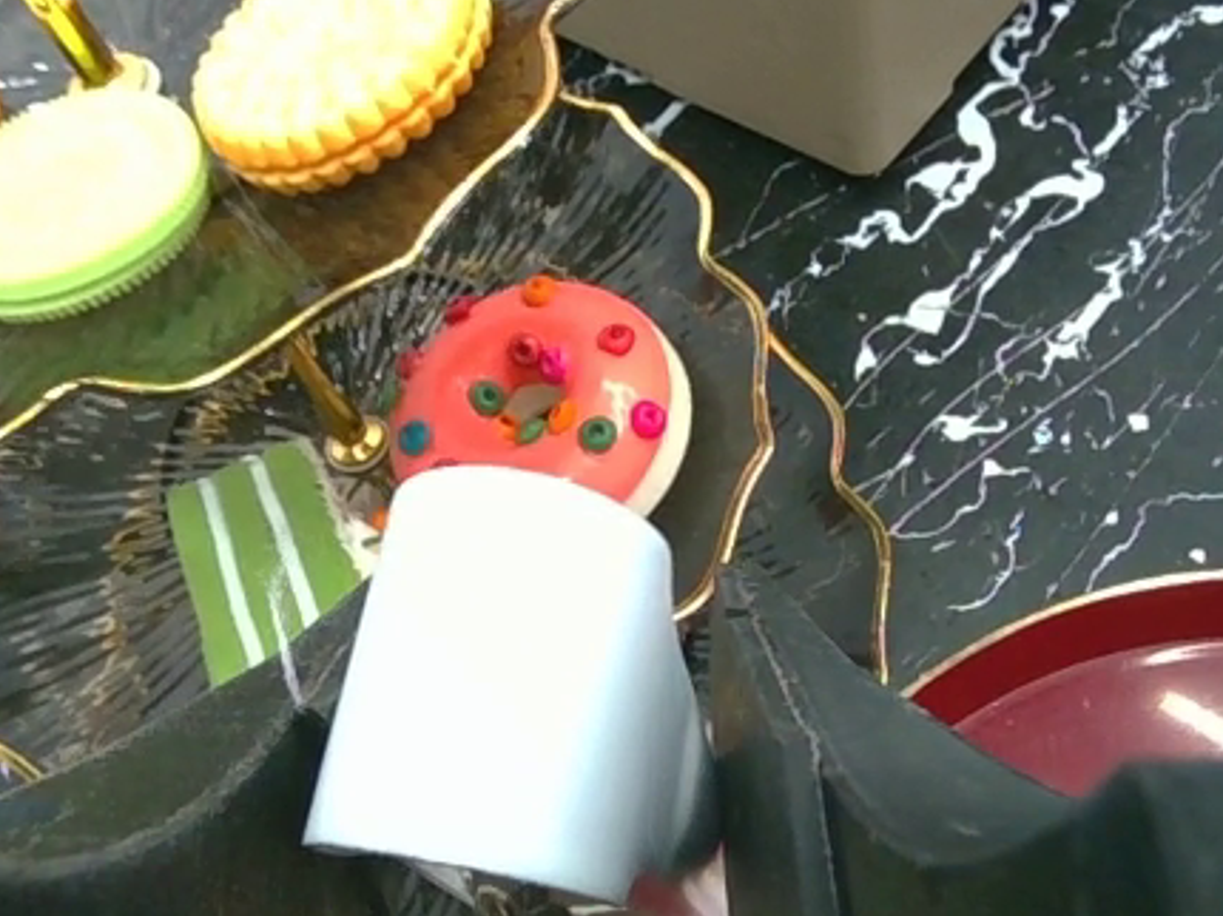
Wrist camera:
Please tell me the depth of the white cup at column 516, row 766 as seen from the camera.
10.2 centimeters
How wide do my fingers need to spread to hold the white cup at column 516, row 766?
3.4 centimeters
